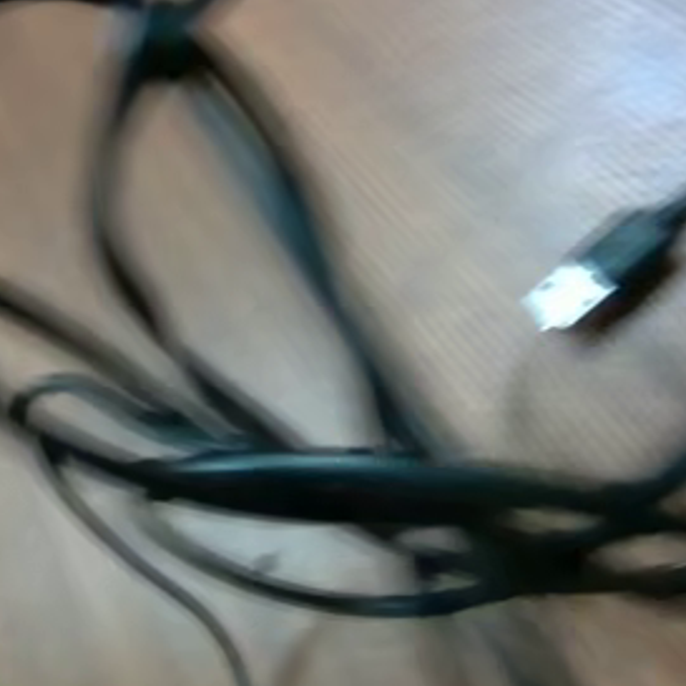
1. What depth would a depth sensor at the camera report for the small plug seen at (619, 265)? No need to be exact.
176 millimeters
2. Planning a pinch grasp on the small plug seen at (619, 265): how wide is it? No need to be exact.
18 millimeters
